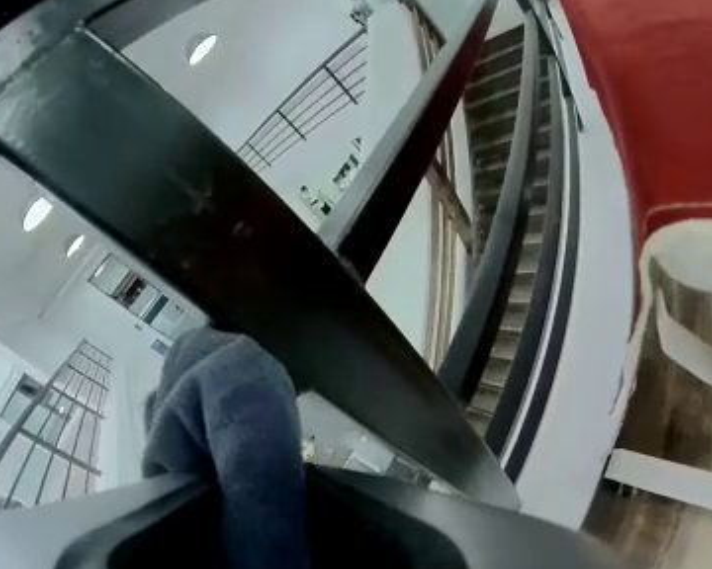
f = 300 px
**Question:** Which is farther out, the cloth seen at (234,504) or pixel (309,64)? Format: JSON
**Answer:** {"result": "pixel (309,64)"}

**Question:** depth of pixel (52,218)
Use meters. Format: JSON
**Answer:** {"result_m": 3.562}

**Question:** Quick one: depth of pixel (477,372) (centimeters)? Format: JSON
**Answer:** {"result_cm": 32.3}

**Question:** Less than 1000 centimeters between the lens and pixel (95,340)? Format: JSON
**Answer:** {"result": true}

